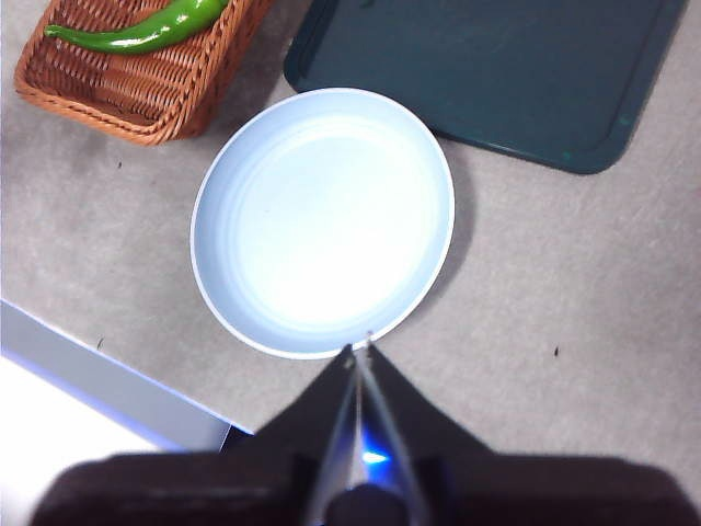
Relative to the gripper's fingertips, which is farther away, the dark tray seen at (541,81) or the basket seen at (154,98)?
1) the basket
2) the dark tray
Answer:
1
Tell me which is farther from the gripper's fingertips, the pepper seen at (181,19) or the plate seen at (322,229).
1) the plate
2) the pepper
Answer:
2
